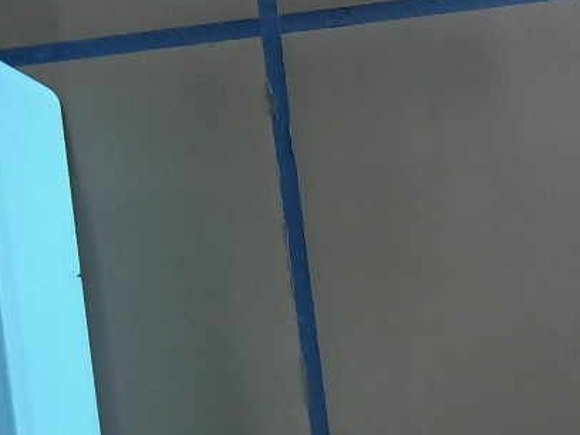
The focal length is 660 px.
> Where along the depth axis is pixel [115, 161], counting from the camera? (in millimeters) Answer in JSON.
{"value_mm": 362}
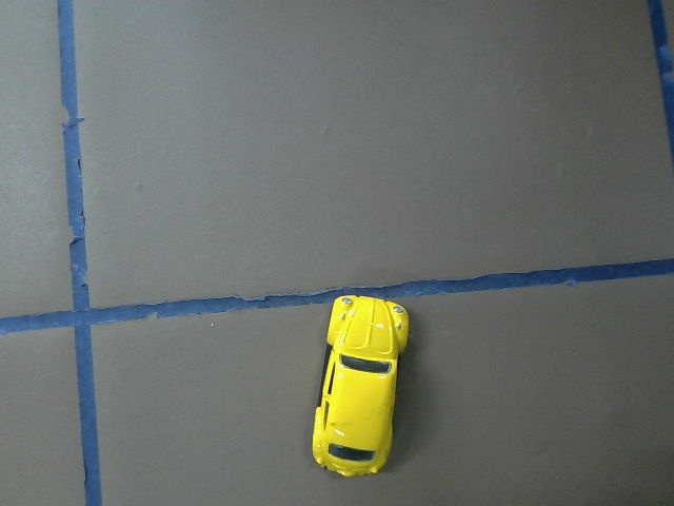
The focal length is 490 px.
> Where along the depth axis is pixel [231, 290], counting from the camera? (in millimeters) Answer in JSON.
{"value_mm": 310}
